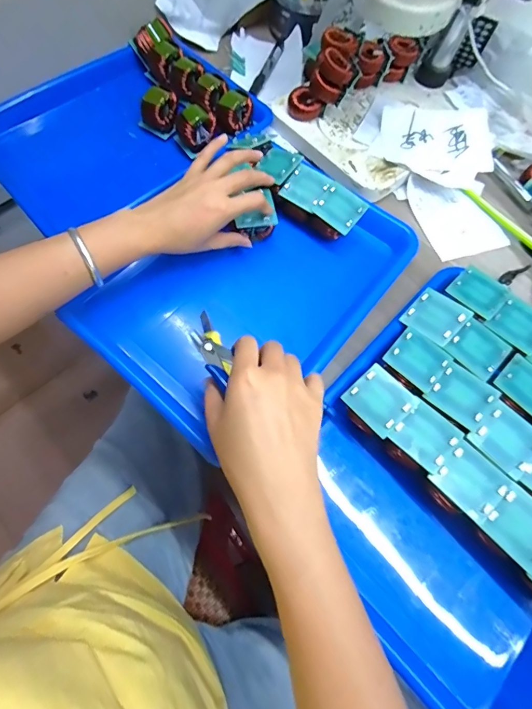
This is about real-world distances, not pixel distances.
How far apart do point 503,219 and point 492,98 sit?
173 millimetres

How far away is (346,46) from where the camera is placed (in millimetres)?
463

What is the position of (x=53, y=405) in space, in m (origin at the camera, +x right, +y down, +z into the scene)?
(-0.611, 0.142, 1.070)

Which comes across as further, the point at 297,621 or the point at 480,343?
the point at 480,343

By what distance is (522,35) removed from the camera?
1.630 ft

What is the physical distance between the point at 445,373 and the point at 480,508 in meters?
0.106

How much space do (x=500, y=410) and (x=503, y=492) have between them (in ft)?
0.212

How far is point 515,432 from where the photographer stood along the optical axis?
0.341 meters

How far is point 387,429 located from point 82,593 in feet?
1.040

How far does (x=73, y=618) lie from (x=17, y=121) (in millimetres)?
567

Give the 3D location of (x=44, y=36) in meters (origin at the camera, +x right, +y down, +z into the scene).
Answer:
(-0.300, -0.434, 0.458)

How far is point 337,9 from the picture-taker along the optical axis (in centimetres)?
52.3

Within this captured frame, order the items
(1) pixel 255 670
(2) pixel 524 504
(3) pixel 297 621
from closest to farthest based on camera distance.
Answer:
(3) pixel 297 621 → (2) pixel 524 504 → (1) pixel 255 670

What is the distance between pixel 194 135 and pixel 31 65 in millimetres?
288

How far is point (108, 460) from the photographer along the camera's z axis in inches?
21.69

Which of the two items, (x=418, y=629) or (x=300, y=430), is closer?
(x=300, y=430)

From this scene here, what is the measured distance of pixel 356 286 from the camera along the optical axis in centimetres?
43.3

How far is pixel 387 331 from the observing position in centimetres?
38.8

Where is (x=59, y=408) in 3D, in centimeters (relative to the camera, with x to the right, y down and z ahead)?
(-59.2, 15.0, 107.4)

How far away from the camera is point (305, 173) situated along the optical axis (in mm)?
424

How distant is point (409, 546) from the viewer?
348 mm

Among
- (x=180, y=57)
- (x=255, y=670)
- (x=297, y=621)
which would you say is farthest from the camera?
(x=180, y=57)

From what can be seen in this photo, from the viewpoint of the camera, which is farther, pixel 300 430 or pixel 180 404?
pixel 180 404
